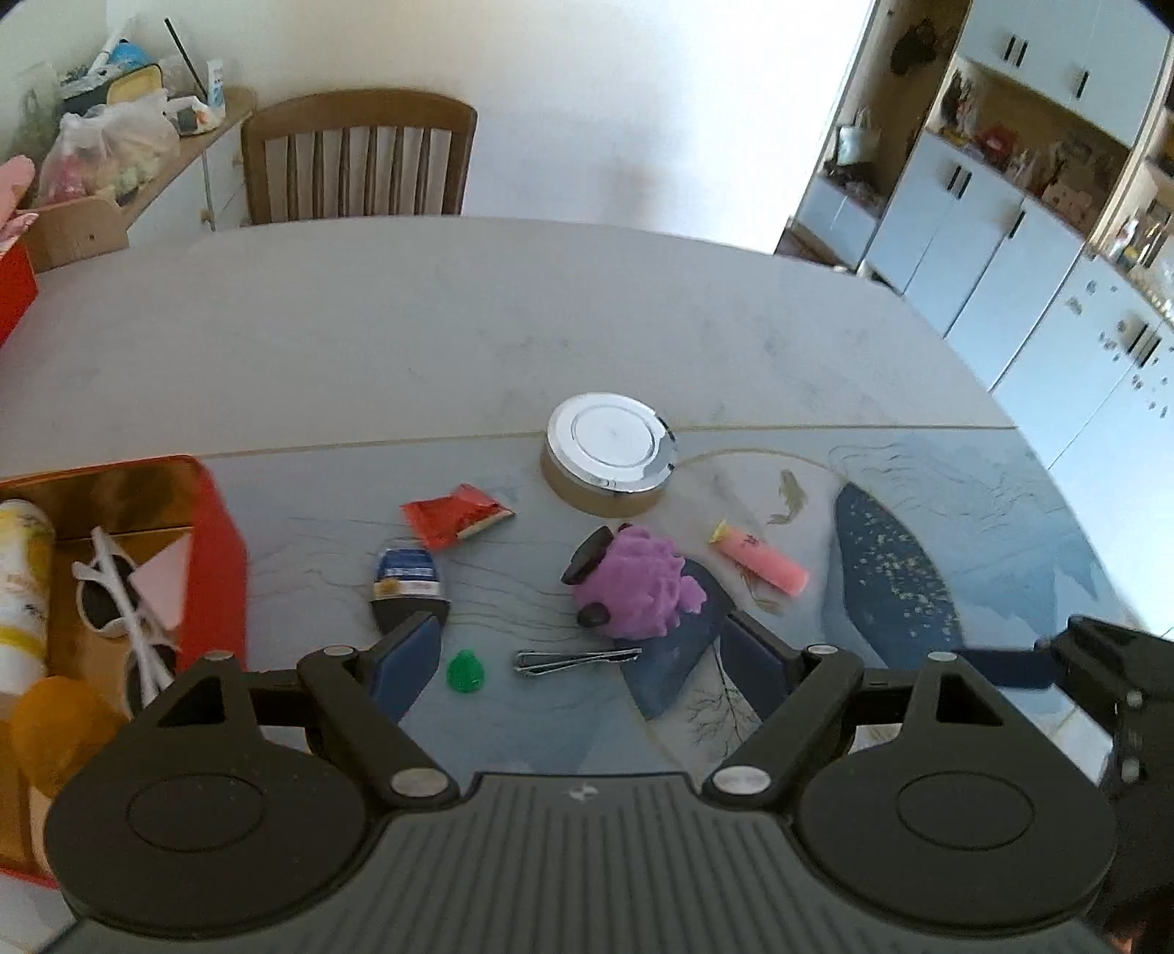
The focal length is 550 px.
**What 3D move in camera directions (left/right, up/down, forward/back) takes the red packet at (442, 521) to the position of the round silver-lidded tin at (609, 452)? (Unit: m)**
Right 0.082 m, then up 0.035 m, then forward 0.043 m

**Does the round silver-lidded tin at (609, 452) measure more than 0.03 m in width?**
Yes

